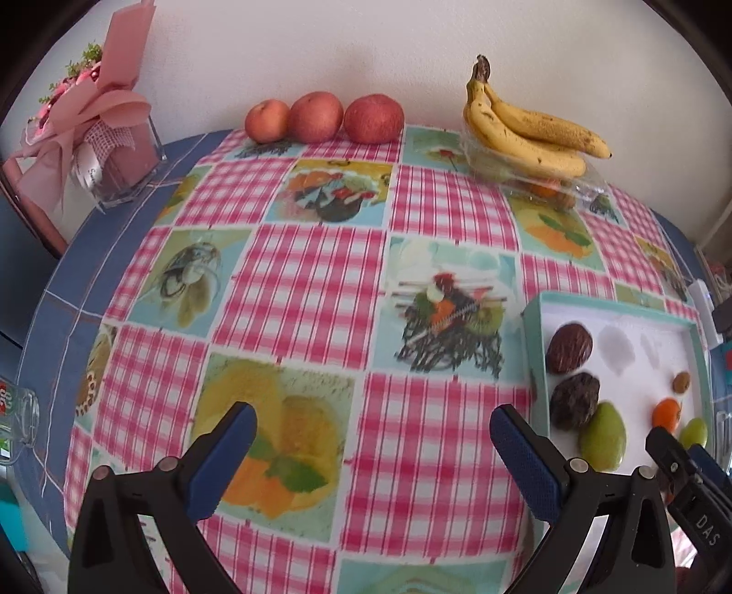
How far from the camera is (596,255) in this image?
22.7 cm

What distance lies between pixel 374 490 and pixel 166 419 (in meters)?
0.16

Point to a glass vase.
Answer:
(91, 137)

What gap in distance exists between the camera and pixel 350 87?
30.2cm

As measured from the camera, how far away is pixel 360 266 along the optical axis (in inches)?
8.65

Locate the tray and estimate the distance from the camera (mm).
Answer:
[533,329], 178 mm

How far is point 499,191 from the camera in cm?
27.2

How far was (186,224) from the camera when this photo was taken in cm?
24.8

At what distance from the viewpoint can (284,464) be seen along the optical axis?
155mm

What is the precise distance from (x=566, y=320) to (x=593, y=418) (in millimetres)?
89

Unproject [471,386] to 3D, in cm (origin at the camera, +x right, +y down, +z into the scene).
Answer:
(6.9, 4.4, 17.9)

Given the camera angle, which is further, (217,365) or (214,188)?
(214,188)

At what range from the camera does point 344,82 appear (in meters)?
0.29

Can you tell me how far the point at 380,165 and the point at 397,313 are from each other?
0.19m

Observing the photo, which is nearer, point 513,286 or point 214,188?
point 513,286

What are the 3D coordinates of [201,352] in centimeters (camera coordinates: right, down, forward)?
(-12.9, 2.3, 18.6)

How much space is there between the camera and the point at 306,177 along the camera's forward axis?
0.27 meters

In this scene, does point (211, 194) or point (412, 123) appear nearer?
point (211, 194)

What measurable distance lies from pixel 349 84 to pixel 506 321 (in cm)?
38.2
